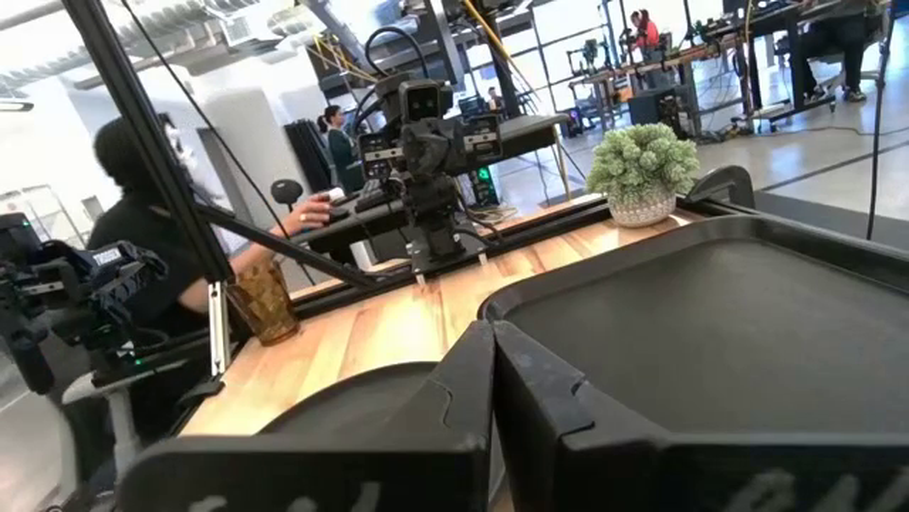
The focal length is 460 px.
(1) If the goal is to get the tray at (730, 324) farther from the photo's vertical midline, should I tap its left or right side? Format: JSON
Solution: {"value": "left"}
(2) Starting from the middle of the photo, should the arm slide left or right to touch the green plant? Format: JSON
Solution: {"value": "right"}
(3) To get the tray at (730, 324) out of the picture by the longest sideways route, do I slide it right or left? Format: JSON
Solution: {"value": "left"}
